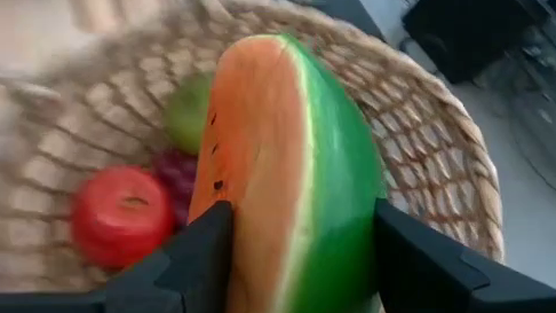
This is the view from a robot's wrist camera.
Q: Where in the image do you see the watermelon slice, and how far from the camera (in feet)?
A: <294, 172>, 0.3 ft
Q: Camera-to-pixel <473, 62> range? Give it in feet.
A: 7.6 ft.
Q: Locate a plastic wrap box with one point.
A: I can't see the plastic wrap box here.
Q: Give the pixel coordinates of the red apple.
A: <124, 217>
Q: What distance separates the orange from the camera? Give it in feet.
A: I don't see the orange anywhere in the frame.
